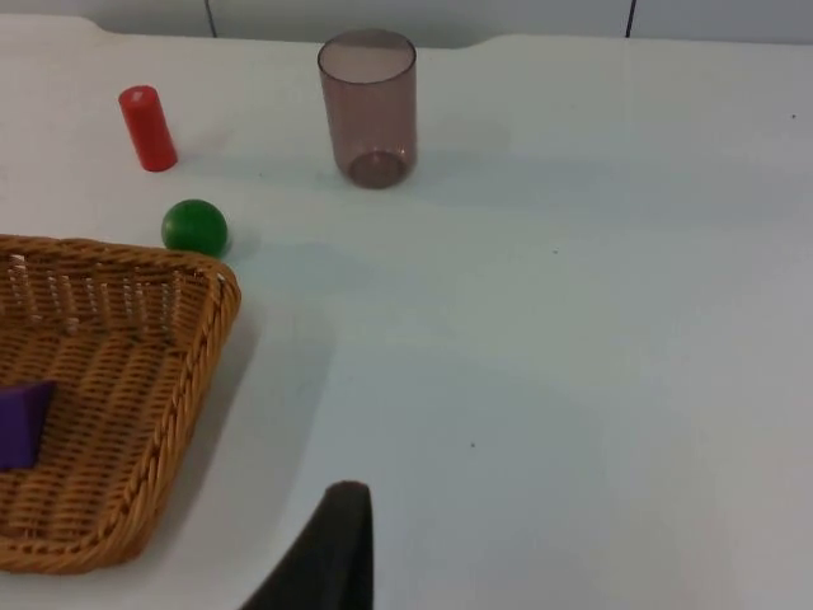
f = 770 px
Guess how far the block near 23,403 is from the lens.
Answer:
0.431 m
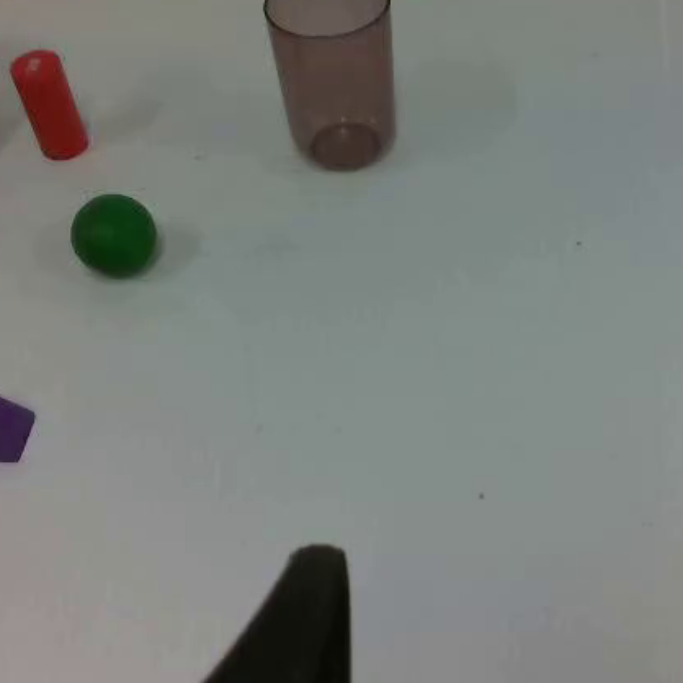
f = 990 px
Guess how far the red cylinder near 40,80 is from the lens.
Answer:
0.587 m
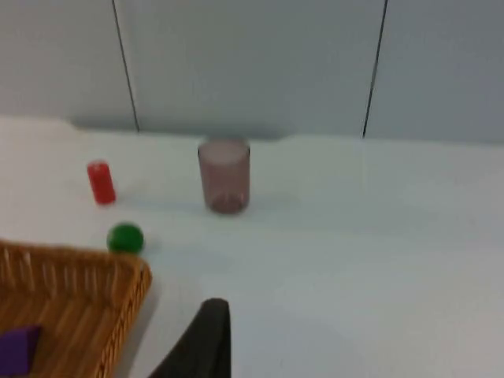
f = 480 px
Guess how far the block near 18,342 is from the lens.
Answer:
0.468 m
